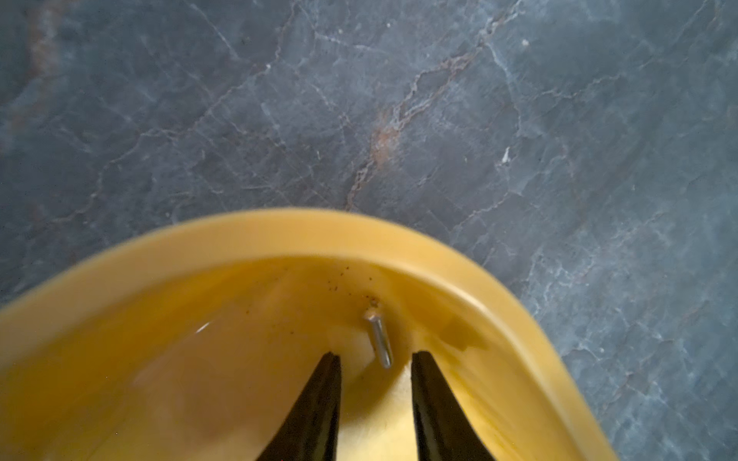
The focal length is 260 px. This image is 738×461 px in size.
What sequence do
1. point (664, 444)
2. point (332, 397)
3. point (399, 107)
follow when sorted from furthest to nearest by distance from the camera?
point (664, 444)
point (399, 107)
point (332, 397)

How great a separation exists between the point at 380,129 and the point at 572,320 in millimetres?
123

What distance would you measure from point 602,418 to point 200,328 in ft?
0.613

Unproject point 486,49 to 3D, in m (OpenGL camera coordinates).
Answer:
(0.050, 0.072, -0.112)

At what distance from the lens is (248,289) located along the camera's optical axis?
0.092 meters

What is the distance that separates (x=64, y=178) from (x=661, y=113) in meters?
0.257

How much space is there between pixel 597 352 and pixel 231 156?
0.603 ft

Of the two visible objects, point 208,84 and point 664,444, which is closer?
point 208,84

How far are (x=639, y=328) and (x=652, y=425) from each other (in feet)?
0.161

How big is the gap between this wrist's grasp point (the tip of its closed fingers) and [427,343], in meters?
0.025

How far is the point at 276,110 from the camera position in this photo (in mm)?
96

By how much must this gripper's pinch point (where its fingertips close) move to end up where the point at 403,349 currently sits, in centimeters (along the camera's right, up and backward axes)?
(1.3, 0.5, -0.7)

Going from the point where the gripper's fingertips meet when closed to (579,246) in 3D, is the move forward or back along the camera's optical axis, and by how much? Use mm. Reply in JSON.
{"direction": "forward", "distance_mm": 28}

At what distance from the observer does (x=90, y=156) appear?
86 millimetres

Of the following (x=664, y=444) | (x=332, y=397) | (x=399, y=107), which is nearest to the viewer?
(x=332, y=397)

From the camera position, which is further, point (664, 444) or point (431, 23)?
point (664, 444)

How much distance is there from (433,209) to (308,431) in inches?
3.22

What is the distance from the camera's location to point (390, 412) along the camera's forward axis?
0.336 feet

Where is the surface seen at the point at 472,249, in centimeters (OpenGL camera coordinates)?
(4.4, -1.0, -11.2)

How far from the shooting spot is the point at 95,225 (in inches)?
3.40

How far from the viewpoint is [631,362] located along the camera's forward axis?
0.428 ft

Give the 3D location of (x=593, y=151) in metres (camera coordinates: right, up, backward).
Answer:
(0.107, 0.033, -0.124)

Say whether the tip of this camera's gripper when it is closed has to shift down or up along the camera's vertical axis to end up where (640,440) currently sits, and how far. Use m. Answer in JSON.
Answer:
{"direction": "down", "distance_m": 0.053}

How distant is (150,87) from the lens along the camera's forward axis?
8.9cm

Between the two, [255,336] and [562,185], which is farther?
[562,185]

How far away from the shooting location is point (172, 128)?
0.295ft

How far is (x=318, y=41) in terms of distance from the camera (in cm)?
9.9
